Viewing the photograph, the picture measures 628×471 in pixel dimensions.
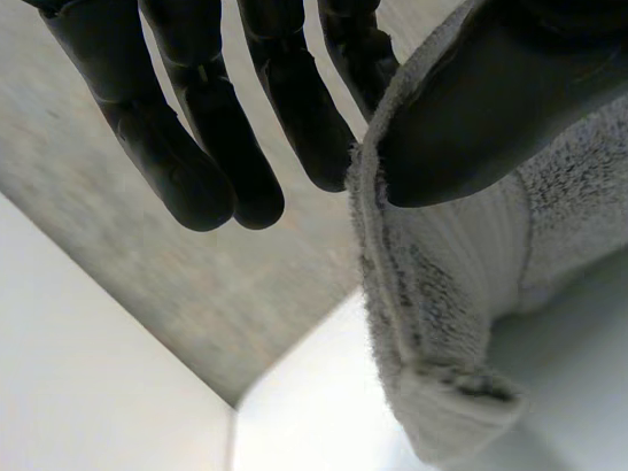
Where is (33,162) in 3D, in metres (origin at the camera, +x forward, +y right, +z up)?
(0.617, -0.379, 0.099)

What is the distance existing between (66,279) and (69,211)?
0.331 ft

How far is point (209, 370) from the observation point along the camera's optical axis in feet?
2.256

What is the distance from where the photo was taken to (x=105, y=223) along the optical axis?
64.1cm

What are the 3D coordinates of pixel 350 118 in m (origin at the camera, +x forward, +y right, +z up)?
(0.660, 0.054, 0.171)

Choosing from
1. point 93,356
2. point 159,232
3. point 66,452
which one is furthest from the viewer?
point 159,232

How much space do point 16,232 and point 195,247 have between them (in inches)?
8.74

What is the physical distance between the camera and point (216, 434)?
0.596m

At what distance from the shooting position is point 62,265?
1.999 feet

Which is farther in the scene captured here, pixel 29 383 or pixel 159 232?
pixel 159 232

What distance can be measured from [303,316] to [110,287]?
28.3cm

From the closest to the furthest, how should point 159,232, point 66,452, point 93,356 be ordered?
point 66,452
point 93,356
point 159,232

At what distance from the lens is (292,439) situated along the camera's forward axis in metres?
0.482

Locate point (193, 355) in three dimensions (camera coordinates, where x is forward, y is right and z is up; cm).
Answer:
(68.2, -18.0, -18.0)

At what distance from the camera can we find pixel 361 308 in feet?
2.035

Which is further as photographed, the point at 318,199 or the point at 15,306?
the point at 318,199

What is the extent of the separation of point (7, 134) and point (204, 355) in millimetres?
406

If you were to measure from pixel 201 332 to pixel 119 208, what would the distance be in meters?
0.215

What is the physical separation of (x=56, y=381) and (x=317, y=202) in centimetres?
39.2

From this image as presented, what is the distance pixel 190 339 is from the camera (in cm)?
67.9

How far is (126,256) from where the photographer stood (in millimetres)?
651

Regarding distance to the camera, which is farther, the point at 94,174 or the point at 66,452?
the point at 94,174

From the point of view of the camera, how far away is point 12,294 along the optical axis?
49.1 cm
